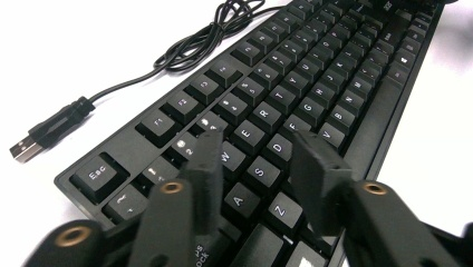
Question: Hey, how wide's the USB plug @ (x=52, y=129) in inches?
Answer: 0.5 inches.

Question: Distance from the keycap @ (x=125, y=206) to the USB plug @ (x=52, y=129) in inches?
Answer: 2.7 inches.

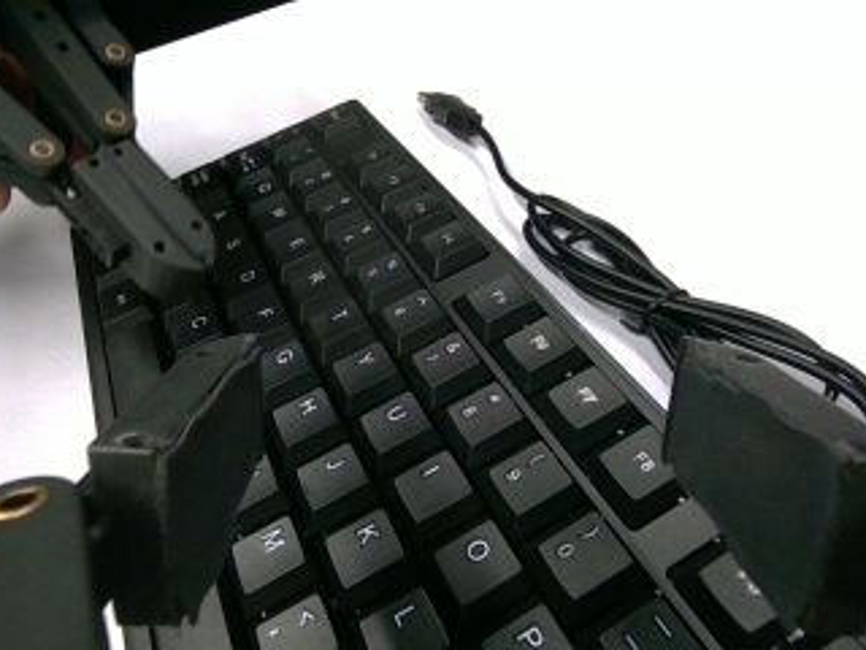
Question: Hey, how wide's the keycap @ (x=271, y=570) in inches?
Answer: 0.6 inches.

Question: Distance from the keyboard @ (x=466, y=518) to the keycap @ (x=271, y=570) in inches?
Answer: 1.7 inches.

